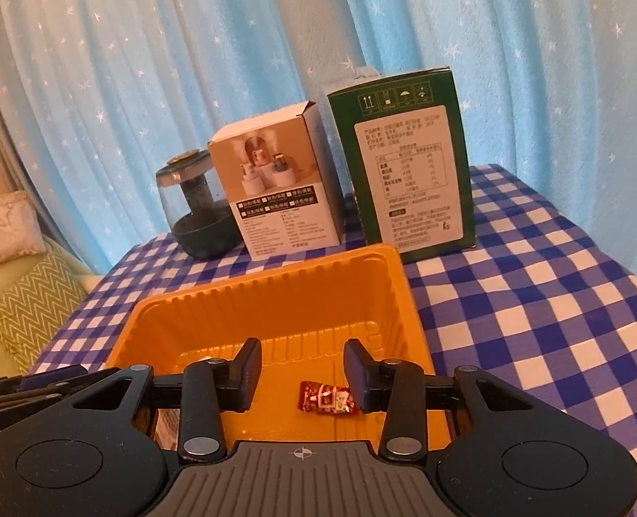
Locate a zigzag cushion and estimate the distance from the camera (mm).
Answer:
(26, 305), 867 mm

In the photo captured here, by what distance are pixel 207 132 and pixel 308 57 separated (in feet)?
1.101

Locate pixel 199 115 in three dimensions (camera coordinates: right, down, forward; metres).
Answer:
(-0.273, -0.336, 0.723)

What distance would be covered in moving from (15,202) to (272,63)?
121.4 cm

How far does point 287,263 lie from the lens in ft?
1.536

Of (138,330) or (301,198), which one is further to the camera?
(301,198)

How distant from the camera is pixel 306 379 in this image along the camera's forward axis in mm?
286

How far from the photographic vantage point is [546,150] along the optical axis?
0.567 meters

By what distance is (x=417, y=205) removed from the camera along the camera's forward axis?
1.154 ft

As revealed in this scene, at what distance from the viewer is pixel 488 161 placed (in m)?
0.587

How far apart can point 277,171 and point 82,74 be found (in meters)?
0.806

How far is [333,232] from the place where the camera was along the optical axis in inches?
18.17

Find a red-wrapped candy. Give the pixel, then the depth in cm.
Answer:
(326,399), 24.6 cm

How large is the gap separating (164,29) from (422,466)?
87.4 centimetres

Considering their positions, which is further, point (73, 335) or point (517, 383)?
point (73, 335)

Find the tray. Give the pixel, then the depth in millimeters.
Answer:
(285, 309), 321 millimeters

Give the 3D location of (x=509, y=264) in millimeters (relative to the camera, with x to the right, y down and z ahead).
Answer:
(205, 6, 331)

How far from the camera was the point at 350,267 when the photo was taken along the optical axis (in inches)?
11.87

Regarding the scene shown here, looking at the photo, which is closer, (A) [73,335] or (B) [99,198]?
(A) [73,335]

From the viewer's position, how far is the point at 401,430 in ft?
0.205
